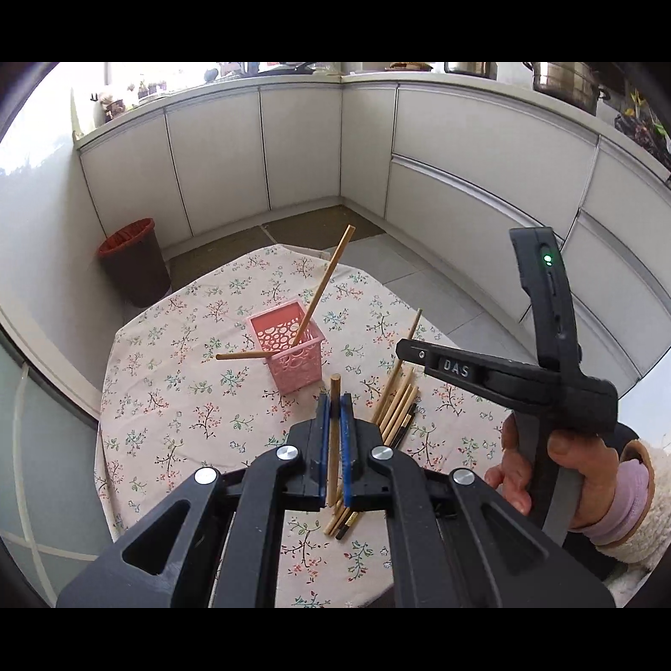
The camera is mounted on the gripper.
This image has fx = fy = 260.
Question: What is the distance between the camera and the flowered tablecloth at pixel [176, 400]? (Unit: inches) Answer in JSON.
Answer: {"estimate_in": 13.8}

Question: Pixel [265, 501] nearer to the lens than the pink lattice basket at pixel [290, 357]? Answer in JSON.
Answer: {"estimate": true}

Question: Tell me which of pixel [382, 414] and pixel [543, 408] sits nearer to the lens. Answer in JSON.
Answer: {"estimate": "pixel [543, 408]"}

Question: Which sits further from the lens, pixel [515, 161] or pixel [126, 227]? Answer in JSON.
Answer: {"estimate": "pixel [126, 227]"}

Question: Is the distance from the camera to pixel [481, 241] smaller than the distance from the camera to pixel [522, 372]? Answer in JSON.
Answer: {"estimate": false}

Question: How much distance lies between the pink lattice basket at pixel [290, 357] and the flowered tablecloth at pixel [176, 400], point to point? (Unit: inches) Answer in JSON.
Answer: {"estimate_in": 8.6}

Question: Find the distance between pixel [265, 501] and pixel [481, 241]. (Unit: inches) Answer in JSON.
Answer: {"estimate_in": 35.2}

